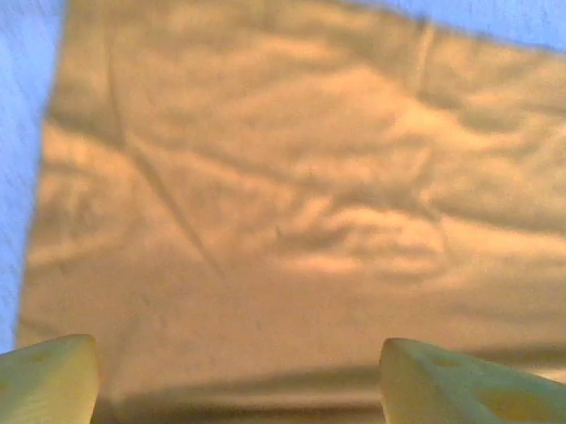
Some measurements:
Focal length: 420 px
The left-right offset of the cloth @ (297,216) with respect to the end effector is 34 millimeters right.
Measured from the camera, the cloth @ (297,216) is 243 millimeters away.
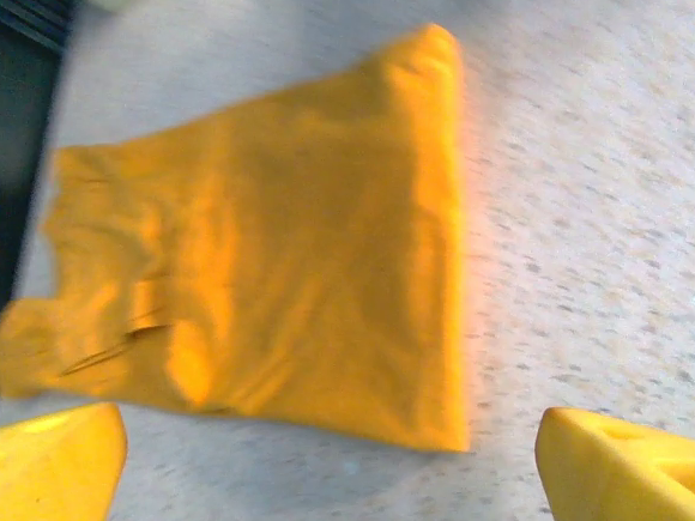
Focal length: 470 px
The left-right offset of the shirt @ (273,250) with respect to the end effector is 36 millimeters left.
Measured from the camera, the shirt @ (273,250) is 301 millimeters away.
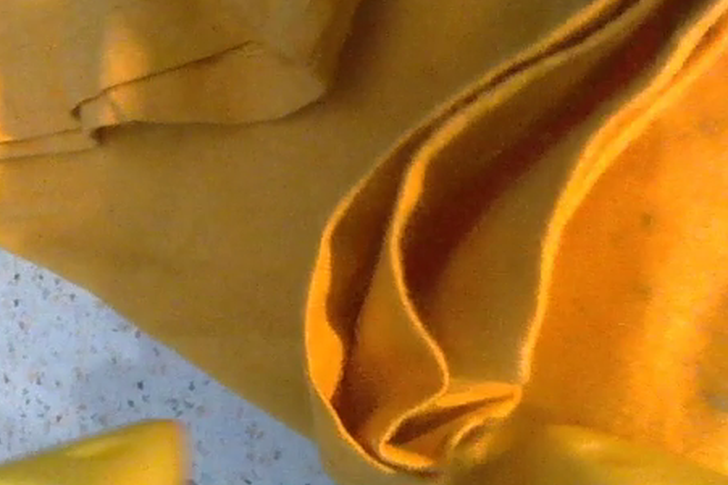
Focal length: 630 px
The left-right offset of the tee @ (152,215) with respect to the end effector is 48 millimeters left.
Measured from the camera, the tee @ (152,215) is 146 millimeters away.
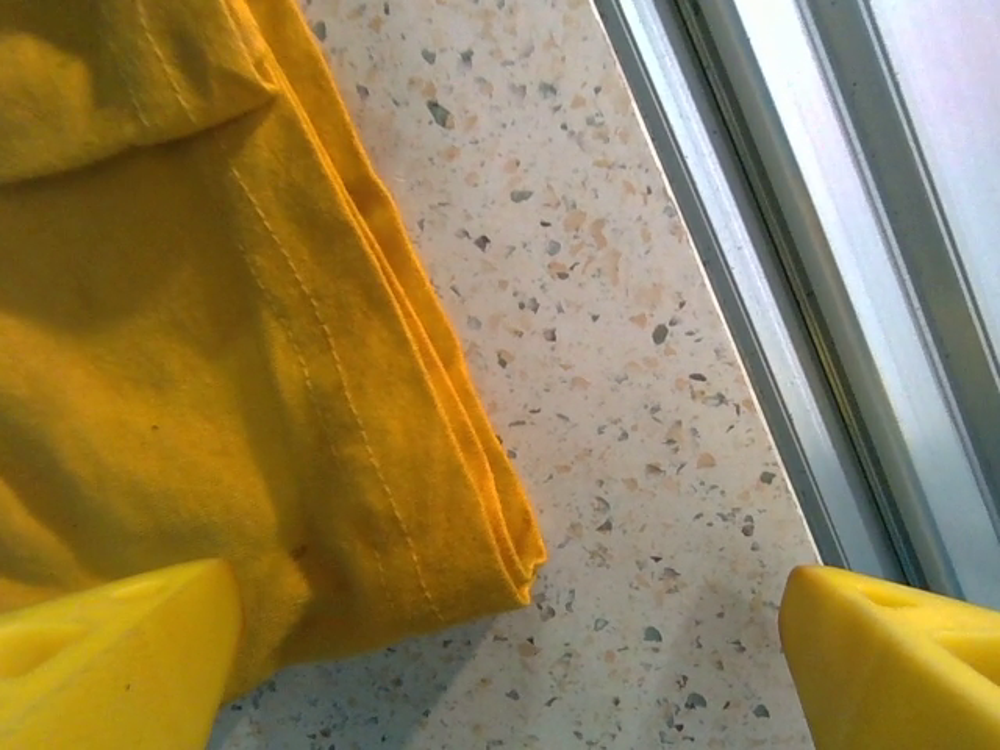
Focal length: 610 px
The left-right offset of the tee @ (188,313) with respect to the end effector is 58 millimeters left.
Measured from the camera, the tee @ (188,313) is 109 millimeters away.
